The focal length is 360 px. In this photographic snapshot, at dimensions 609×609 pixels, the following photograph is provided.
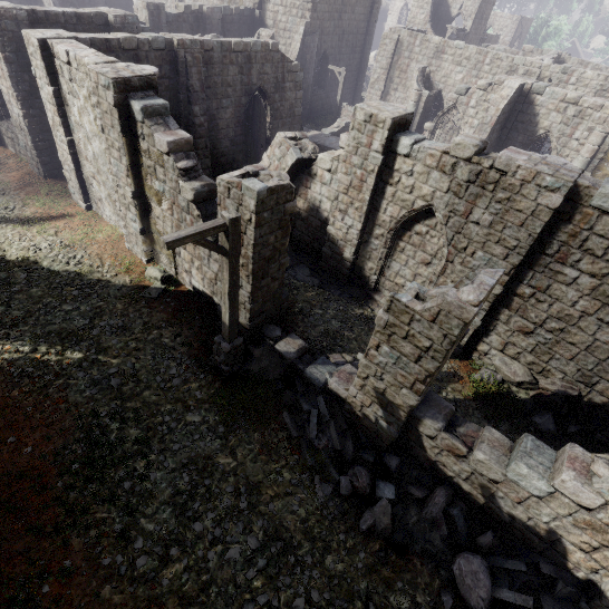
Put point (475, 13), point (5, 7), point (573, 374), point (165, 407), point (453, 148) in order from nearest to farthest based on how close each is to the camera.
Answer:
point (165, 407) → point (453, 148) → point (573, 374) → point (5, 7) → point (475, 13)

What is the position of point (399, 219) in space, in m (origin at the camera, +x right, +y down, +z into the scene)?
(3.03, -2.73, 11.33)

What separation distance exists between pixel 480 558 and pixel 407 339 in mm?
4565

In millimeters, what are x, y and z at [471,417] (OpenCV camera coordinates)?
(4610, 3118, 10066)

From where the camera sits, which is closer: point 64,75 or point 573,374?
point 573,374

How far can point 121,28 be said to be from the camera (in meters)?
15.5

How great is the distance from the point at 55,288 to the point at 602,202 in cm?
1489

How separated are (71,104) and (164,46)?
461 cm

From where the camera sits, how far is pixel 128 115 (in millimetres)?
9571

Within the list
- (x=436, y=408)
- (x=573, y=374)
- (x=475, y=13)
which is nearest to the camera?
(x=436, y=408)

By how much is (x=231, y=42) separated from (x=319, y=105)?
1746 cm

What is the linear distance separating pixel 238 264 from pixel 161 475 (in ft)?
15.6

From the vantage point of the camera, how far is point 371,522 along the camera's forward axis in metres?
7.40

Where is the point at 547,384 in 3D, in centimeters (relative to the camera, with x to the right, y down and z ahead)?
(703, 230, 1055)

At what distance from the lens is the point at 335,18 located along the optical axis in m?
27.4

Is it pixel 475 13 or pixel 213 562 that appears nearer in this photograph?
pixel 213 562

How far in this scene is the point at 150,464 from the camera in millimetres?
7704

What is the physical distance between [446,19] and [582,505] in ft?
158

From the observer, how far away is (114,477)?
24.2 ft

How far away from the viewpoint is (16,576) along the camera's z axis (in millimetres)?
6063

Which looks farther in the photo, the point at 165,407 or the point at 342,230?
the point at 342,230

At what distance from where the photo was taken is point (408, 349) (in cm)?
644

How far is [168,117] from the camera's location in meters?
9.59
